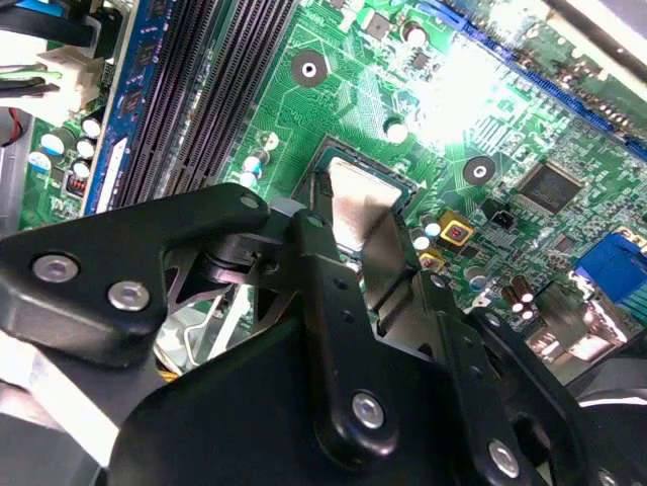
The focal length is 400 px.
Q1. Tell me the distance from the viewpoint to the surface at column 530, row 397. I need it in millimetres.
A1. around 103 mm

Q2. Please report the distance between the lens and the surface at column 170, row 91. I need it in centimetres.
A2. around 13.6 cm

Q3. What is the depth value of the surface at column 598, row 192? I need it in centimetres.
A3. around 16.0 cm

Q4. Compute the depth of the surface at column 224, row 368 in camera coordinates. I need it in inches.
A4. around 2.6 in

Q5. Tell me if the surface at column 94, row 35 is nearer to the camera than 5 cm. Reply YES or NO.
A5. NO

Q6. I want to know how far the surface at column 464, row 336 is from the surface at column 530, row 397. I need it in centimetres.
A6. around 2.6 cm

